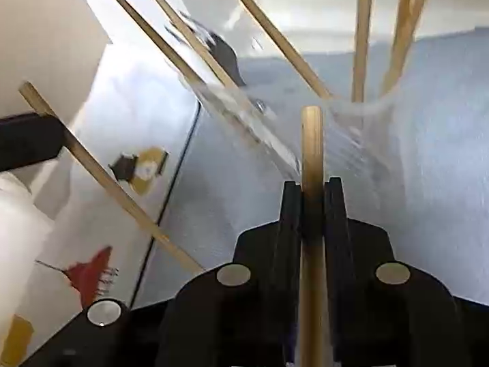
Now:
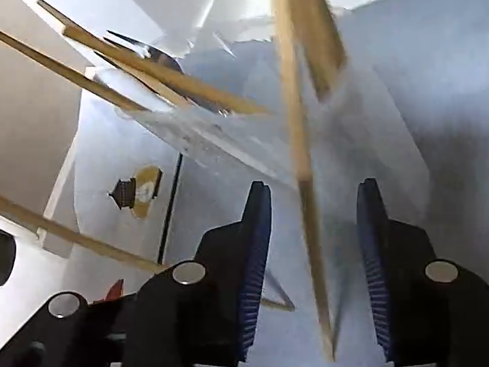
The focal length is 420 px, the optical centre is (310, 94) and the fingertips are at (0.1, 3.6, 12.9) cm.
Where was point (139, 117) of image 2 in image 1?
[200, 91]
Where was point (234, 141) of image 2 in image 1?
[273, 131]
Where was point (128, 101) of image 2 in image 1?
[194, 74]
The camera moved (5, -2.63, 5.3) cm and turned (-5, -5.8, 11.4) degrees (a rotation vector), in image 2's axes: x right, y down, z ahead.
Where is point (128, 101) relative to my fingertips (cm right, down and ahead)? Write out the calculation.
Same point in image 1: (194, 74)
Lens distortion: too large to triangulate
Depth by eye ≈ 22.2 cm
Right of the camera ≈ -10.3 cm
Down from the camera ≈ 0.4 cm
From the fingertips = (right, down, depth) − fingertips = (-10.3, 0.4, 22.2) − (0.1, 3.6, 12.9) = (-10.4, -3.2, 9.3) cm
If I closed now, would that point be between the fingertips? no
